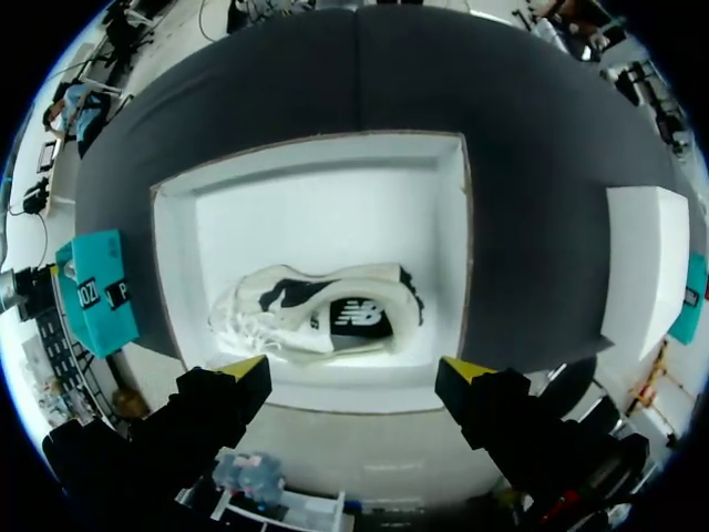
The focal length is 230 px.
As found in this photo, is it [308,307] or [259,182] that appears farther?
[259,182]

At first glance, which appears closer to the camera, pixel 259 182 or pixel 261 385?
pixel 261 385

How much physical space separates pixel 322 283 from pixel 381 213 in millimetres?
113

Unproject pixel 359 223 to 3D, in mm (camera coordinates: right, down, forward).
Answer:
(4, -62, 290)

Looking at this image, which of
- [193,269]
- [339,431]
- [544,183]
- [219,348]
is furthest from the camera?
[339,431]

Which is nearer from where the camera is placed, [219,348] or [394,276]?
[394,276]

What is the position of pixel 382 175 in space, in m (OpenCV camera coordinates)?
(0.033, -0.121, 0.274)

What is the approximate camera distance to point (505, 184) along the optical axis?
0.258 m

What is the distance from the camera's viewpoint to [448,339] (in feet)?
0.789

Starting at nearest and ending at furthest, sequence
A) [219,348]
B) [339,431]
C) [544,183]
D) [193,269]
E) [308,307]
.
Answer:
[308,307] < [544,183] < [193,269] < [219,348] < [339,431]

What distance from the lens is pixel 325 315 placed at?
229mm

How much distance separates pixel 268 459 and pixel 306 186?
7.580 ft

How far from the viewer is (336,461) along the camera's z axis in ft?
4.741

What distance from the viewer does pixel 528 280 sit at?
0.282 metres

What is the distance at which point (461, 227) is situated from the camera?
0.199 meters

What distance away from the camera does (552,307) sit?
28.5cm

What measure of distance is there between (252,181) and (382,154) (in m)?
0.185

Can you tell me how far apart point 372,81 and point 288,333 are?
1.129 ft

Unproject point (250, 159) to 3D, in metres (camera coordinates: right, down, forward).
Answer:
(-0.109, -0.117, 0.204)

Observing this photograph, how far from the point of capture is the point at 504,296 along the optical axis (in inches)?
11.45

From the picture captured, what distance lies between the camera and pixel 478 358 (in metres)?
0.315

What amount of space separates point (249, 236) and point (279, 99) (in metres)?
0.214

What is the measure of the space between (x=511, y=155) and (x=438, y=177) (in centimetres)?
12.7
